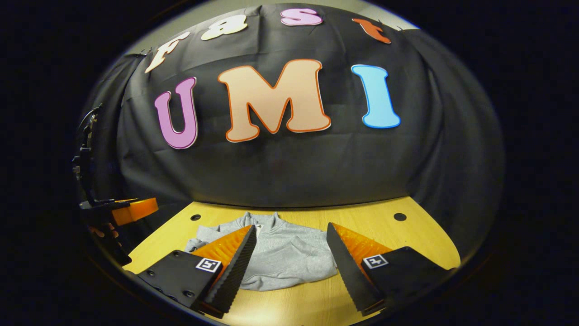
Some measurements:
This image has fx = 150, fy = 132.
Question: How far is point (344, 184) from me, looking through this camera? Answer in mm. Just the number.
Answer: 477

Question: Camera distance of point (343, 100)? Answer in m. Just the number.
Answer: 0.370

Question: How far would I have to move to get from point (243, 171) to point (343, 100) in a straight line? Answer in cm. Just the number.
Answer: 41.2

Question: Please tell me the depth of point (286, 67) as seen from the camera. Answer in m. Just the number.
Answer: 0.330

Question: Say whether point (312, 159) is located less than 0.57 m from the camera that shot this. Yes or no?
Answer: yes

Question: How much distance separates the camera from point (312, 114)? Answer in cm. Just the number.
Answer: 38.8

